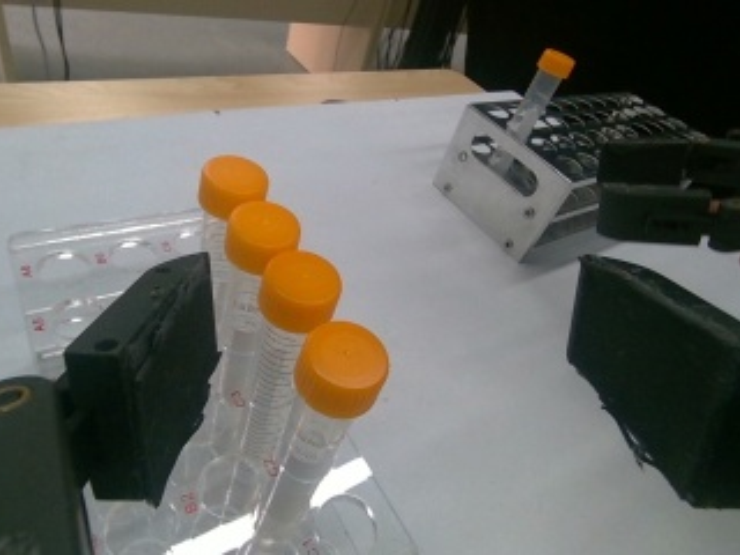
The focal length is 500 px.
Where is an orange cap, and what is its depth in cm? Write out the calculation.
Location: (232, 179)
Opposite edges: (200, 187), (267, 187)
Apparent size = 267 − 200 = 67 px
Real size ≈ 2.0 cm
Distance = focal length × real size / apparent size = 500 × 2.0 / 67 = 14.9 cm
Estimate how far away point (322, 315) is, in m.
0.128
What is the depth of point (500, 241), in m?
0.377
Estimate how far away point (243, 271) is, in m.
0.142
